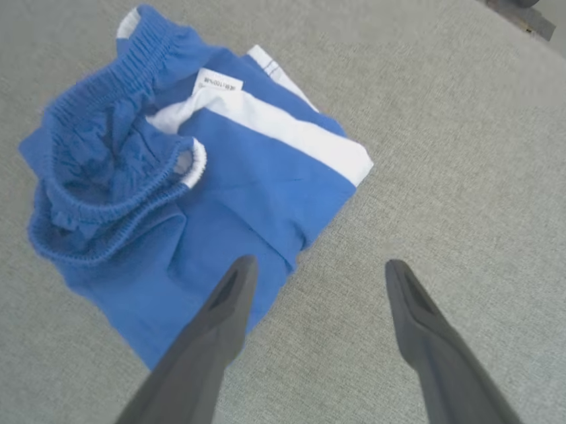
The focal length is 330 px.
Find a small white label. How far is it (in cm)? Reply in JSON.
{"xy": [210, 78], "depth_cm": 17.4}
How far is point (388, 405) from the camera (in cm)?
19.4
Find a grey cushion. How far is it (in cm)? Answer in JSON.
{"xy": [550, 213], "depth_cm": 22.2}
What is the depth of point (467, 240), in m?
0.212
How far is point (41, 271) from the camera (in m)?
0.189
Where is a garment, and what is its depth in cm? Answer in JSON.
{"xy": [198, 176], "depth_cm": 16.6}
